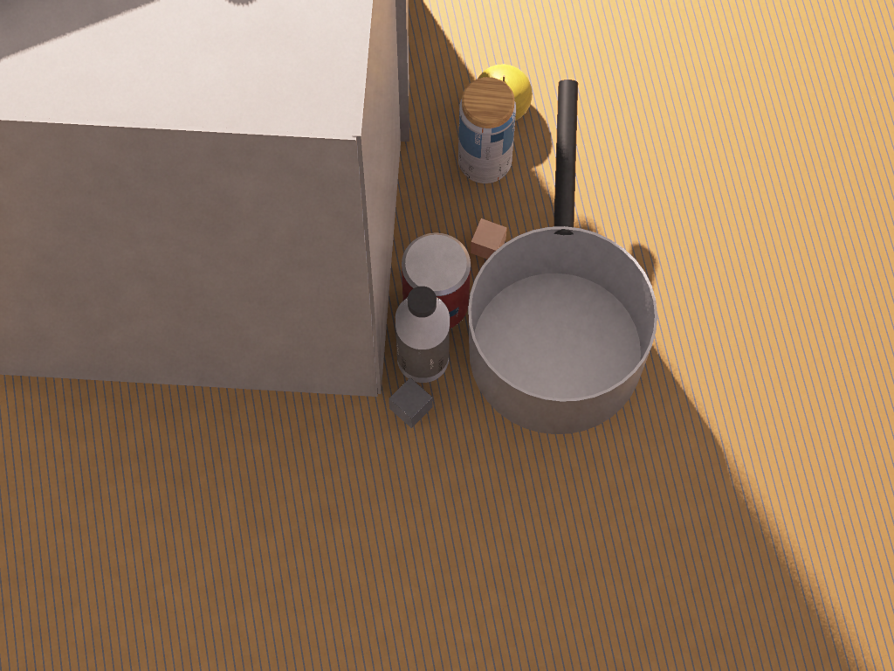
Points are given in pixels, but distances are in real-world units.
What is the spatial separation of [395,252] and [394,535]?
33.1 centimetres

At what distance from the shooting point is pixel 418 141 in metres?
2.143

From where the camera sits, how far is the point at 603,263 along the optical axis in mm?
2020

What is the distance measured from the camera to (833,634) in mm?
1929

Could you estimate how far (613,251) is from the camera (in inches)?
78.01

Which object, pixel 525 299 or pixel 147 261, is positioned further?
pixel 525 299

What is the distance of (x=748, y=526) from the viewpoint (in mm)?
1973

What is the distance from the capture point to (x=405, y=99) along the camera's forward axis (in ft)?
6.713

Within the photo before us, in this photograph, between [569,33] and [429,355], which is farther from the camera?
[569,33]

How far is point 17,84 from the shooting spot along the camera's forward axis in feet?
4.866

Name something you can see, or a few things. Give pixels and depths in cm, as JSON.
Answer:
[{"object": "can", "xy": [439, 272], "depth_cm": 196.1}, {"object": "pot", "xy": [560, 314], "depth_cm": 205.8}]

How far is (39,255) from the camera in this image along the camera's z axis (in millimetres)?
1719

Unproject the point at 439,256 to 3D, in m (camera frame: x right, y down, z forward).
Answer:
(-0.008, -0.085, 1.968)

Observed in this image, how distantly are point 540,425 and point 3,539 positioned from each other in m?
0.588

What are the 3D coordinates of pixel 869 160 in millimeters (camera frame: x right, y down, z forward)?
(491, -204, 2137)

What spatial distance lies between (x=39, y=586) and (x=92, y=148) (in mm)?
620

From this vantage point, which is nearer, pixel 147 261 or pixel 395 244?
pixel 147 261

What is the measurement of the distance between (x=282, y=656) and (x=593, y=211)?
61.7 cm
